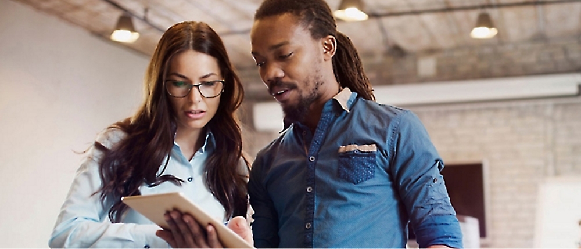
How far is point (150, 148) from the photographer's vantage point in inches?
74.5

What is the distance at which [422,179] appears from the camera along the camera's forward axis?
1424 mm

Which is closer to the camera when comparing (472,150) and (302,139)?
(302,139)

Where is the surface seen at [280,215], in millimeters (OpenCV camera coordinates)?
(-26, 230, 1622)

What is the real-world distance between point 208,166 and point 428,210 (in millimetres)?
819

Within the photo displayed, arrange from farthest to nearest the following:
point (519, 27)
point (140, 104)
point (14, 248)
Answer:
point (519, 27) → point (14, 248) → point (140, 104)

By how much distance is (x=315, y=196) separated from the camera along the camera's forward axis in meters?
1.50

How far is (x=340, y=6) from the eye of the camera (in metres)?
4.29

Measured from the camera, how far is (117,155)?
1877 mm

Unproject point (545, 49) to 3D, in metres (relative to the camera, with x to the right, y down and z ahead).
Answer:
(2.48, -0.73, 6.21)

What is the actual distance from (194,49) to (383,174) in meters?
0.75

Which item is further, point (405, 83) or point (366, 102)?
point (405, 83)

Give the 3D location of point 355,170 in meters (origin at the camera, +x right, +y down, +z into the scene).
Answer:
(0.15, 0.10, 1.46)

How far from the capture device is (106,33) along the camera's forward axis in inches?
221

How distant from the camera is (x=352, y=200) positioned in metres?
1.46

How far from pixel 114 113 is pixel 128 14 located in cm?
117

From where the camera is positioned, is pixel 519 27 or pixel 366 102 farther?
pixel 519 27

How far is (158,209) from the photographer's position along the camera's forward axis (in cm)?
137

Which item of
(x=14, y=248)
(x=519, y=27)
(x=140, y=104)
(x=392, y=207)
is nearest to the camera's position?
(x=392, y=207)

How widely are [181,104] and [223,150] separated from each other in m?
0.23

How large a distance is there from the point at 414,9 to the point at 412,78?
64.2 inches

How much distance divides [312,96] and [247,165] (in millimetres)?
636

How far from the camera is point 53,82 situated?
5.04m
